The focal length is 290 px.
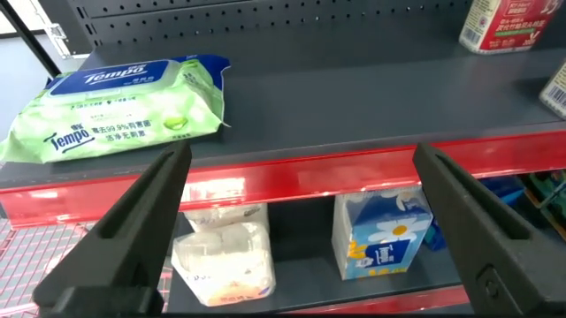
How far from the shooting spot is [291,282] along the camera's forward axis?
2.024 ft

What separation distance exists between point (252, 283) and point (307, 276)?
129 millimetres

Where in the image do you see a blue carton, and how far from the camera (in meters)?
[382, 231], 0.486 meters

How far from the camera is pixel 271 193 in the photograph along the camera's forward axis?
27.8 centimetres

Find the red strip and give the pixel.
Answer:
(293, 181)

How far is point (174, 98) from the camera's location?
0.833 feet

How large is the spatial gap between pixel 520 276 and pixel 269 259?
1.645 ft

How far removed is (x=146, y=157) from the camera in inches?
10.97

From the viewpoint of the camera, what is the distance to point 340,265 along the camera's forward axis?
60.2 cm

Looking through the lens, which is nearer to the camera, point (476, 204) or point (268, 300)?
point (476, 204)

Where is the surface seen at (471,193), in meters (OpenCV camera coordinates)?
(0.066, 0.010, 0.099)

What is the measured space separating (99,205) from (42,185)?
5.3cm

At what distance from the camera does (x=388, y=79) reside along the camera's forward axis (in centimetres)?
34.7

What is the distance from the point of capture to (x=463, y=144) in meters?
0.271

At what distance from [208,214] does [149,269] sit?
19.33 inches

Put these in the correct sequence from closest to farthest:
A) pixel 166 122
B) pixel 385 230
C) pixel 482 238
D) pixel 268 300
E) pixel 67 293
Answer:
pixel 67 293 → pixel 482 238 → pixel 166 122 → pixel 385 230 → pixel 268 300

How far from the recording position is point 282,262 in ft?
2.120

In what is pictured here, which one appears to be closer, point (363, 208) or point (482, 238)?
point (482, 238)

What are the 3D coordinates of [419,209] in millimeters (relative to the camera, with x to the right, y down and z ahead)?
(231, 77, 476)
